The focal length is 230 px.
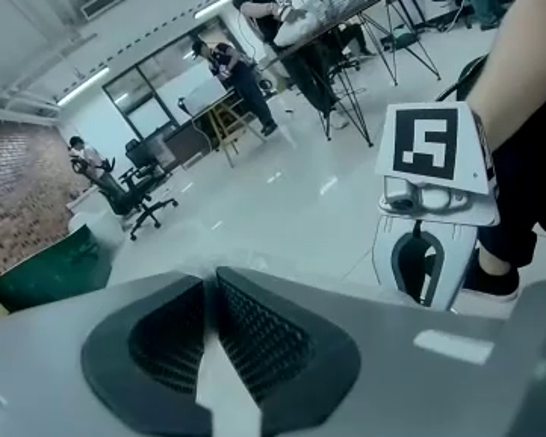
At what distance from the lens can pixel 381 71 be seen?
2.243m

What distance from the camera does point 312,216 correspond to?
1182mm

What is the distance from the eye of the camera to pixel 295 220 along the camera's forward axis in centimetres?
123.3

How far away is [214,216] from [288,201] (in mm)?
649

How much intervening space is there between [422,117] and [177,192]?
120.75 inches

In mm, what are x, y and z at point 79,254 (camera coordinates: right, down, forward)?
(-1534, 394, 1484)

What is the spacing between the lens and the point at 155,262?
1.614 metres

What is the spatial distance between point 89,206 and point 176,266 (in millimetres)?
2139

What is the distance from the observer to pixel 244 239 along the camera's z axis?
132.4 cm

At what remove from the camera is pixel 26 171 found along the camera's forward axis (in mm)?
1820

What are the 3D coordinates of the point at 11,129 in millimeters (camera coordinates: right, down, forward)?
(-3630, -1041, 1707)

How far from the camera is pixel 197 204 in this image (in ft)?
6.992

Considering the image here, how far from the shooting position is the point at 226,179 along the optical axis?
2.281 meters

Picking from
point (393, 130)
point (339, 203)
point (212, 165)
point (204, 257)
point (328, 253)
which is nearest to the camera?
point (393, 130)

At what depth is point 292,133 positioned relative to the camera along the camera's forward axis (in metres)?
2.290

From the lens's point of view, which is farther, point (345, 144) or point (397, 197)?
point (345, 144)

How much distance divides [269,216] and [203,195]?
114.2 cm

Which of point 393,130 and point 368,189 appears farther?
point 368,189

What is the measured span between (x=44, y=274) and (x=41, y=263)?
8.0 centimetres

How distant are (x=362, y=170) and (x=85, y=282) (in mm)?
2101

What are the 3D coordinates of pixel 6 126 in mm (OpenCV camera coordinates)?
(-3626, -1057, 1619)

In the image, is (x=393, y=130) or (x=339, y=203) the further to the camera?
(x=339, y=203)

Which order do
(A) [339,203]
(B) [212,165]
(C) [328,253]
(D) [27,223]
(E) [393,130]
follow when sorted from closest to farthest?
(E) [393,130], (C) [328,253], (A) [339,203], (D) [27,223], (B) [212,165]
